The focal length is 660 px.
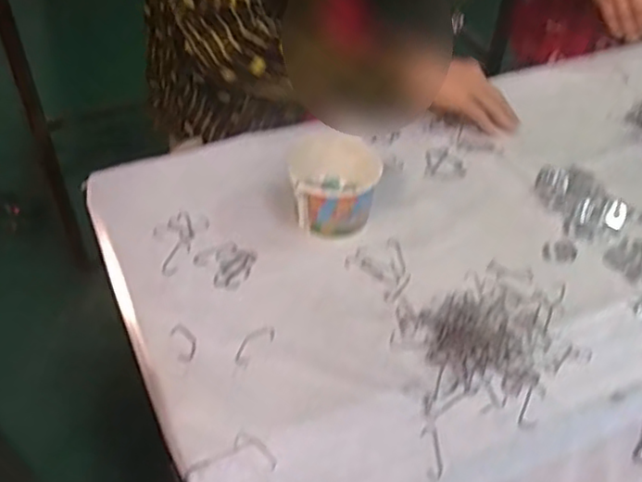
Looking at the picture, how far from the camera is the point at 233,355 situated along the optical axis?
58.6 centimetres

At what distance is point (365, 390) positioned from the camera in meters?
0.569

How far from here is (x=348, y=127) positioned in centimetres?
79.6

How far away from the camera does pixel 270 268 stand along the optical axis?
25.97 inches

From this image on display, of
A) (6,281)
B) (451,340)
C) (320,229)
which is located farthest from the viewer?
(6,281)

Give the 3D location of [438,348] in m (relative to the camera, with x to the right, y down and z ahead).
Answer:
(0.107, 0.098, 0.600)

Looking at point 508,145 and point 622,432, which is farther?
point 508,145

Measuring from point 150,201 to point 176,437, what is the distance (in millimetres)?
280

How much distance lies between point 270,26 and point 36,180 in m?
1.223

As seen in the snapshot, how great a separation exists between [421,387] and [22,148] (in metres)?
1.638

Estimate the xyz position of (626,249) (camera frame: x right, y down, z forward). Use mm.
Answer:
(326, 9, 707)

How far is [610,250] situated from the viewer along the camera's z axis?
2.325 ft

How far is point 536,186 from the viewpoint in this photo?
0.766 m

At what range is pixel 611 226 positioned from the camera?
2.414 feet

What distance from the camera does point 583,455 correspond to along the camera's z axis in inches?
21.31

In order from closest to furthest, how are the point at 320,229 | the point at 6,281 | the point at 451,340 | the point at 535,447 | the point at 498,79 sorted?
the point at 535,447, the point at 451,340, the point at 320,229, the point at 498,79, the point at 6,281

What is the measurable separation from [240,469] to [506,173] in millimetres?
466

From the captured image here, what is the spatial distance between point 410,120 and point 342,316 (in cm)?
32.8

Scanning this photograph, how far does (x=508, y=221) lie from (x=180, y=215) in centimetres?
35.6

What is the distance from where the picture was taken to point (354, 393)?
568 millimetres

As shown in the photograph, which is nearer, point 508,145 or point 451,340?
point 451,340

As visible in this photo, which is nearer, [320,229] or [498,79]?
[320,229]

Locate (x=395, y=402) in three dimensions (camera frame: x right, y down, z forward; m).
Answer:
(0.063, 0.137, 0.562)
